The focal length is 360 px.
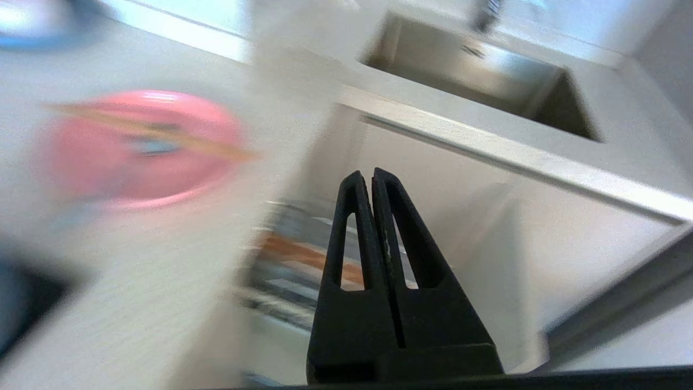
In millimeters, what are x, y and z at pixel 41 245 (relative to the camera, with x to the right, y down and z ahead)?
(-284, 47, 327)

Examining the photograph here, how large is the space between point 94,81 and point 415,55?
84.8 centimetres

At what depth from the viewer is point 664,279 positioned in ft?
2.36

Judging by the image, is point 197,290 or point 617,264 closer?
point 197,290

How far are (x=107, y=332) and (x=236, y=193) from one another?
188 millimetres

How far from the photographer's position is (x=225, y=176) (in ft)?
1.43

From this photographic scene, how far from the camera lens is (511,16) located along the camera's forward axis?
104.1 centimetres

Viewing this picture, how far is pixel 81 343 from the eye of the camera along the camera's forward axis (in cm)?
27.7

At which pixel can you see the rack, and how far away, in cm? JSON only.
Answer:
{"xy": [291, 260], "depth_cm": 70.9}

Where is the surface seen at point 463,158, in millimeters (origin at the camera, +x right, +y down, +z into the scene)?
(233, -72, 706)

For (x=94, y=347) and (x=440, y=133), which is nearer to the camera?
(x=94, y=347)

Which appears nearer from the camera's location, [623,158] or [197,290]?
[197,290]

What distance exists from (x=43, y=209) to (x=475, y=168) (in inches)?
26.36

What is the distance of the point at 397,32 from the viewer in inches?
41.07

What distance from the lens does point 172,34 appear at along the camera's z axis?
645 mm

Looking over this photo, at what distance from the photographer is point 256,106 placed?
0.55 metres

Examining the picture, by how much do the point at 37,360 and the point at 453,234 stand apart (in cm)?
77.0

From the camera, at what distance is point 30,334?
0.27 metres

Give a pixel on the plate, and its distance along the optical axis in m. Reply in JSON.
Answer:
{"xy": [105, 162], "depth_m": 0.398}
